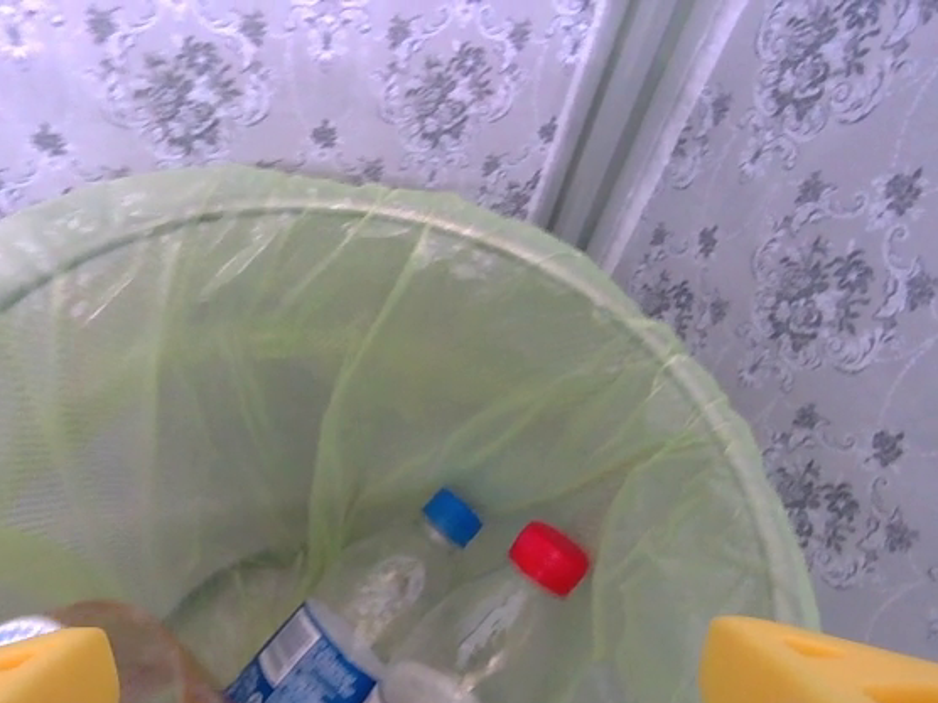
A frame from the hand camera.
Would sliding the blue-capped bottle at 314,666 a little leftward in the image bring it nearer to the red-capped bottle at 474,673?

no

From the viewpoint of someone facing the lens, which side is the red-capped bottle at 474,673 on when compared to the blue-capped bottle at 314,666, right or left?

left

